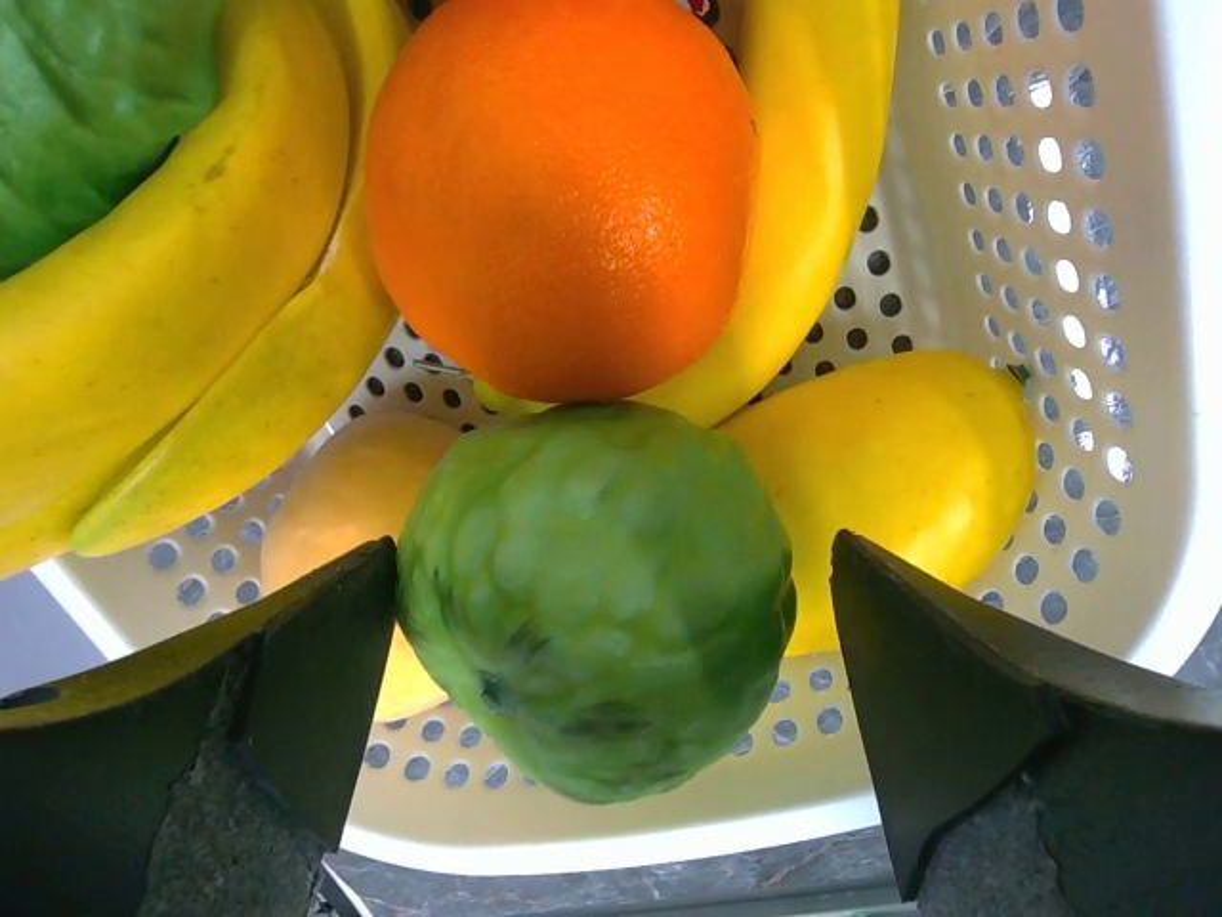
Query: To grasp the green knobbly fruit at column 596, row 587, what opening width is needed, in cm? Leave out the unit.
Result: 7.2
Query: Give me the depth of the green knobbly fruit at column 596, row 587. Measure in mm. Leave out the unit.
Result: 113
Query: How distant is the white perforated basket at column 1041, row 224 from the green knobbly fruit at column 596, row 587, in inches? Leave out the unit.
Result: 4.3
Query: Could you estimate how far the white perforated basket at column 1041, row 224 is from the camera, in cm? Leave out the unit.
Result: 14.2
